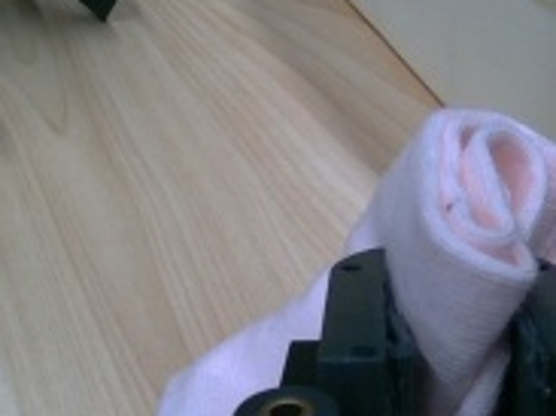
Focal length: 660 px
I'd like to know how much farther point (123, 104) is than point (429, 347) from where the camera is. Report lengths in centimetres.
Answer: 18.5 centimeters.
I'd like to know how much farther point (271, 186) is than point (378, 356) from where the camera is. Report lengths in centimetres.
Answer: 15.9 centimeters.
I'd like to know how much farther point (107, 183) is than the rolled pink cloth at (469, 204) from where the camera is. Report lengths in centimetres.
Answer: 15.7 centimeters.
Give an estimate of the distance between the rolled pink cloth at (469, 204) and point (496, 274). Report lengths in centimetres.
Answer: 1.1 centimeters.
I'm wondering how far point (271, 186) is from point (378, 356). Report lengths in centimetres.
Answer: 16.1 centimeters.
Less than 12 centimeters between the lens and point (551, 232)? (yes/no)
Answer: Yes.
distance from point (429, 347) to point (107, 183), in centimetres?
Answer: 17.8 centimeters.
